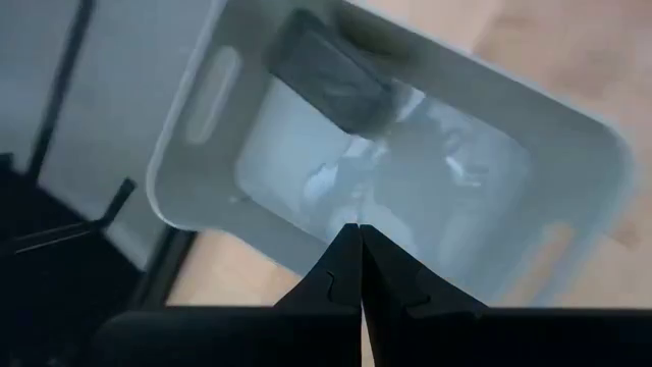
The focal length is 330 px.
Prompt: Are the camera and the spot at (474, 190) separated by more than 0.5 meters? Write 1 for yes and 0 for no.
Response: 0

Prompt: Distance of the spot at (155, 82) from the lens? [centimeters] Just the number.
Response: 25.6

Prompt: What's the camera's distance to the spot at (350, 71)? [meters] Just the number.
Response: 0.138

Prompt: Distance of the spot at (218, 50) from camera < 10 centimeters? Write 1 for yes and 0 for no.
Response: 0

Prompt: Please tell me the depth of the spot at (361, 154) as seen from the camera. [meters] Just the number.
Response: 0.223

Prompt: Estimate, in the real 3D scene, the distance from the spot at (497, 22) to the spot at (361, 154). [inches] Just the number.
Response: 4.5

